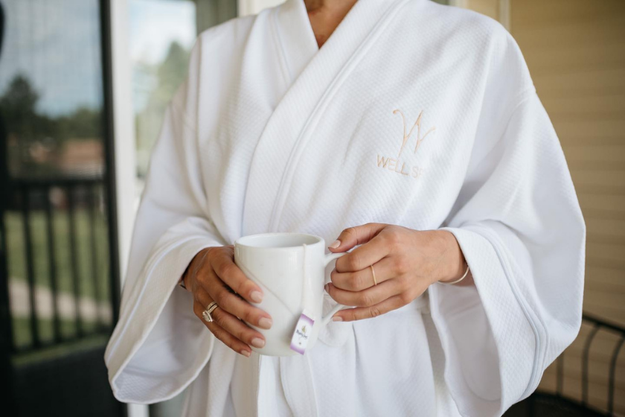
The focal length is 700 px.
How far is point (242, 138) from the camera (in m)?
0.838
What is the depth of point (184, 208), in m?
0.956
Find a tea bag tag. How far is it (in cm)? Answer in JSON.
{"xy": [302, 332], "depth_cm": 66.0}
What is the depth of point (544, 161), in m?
0.811
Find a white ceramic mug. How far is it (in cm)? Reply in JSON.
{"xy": [286, 284], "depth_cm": 65.0}
